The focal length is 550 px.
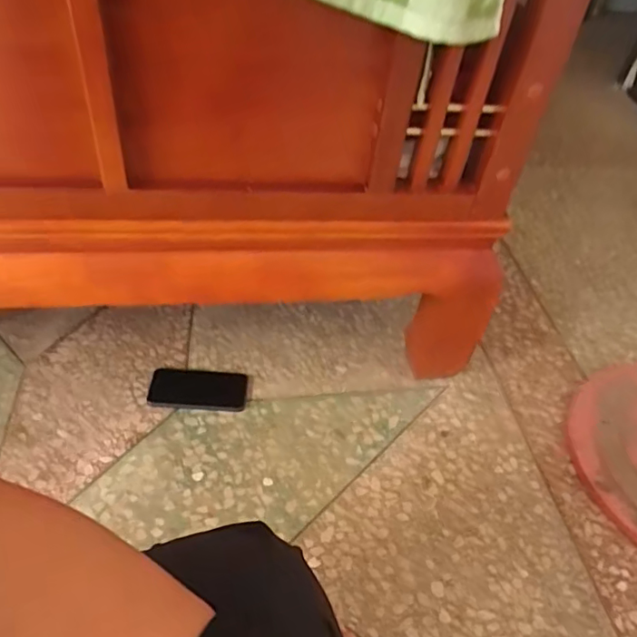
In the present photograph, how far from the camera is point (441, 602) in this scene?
73.1 centimetres

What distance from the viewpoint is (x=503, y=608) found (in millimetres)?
733

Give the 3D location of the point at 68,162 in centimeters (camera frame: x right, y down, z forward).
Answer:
(-30.6, -19.0, 67.2)

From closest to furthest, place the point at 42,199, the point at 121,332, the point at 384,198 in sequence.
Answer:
the point at 42,199 < the point at 384,198 < the point at 121,332

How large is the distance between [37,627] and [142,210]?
523mm

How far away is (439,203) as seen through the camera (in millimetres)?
731

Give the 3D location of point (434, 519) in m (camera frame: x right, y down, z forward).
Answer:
(0.172, 0.298, 0.816)

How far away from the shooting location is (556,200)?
1.483 metres

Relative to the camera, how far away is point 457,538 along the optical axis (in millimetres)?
799

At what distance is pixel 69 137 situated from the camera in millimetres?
667

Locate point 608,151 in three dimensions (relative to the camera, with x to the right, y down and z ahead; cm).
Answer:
(91.8, -53.0, 174.1)

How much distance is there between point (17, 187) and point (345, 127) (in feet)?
1.293

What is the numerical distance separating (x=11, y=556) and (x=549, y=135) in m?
1.832

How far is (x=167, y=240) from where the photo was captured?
71.4cm

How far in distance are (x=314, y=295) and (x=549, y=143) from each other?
125.3 centimetres

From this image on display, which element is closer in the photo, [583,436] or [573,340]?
[583,436]

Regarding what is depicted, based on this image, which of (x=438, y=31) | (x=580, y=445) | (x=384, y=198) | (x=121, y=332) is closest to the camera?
(x=438, y=31)

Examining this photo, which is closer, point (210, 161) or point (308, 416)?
point (210, 161)

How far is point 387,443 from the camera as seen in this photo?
2.962 feet

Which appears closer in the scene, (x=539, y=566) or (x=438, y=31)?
(x=438, y=31)

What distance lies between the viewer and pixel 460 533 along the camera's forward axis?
31.69 inches

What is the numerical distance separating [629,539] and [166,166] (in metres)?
0.841

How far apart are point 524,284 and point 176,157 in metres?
0.836
